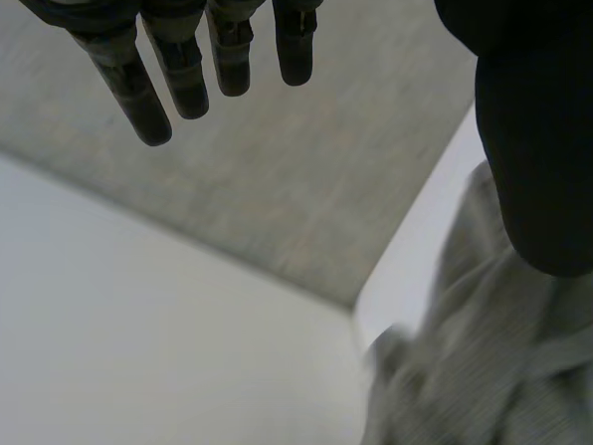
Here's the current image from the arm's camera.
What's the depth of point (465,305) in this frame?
About 10.8 inches from the camera.

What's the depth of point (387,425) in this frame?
About 9.5 inches from the camera.

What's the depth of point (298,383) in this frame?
About 19.0 inches from the camera.

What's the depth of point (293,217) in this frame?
About 24.7 inches from the camera.

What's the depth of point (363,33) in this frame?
About 21.6 inches from the camera.

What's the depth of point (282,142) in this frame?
About 23.4 inches from the camera.

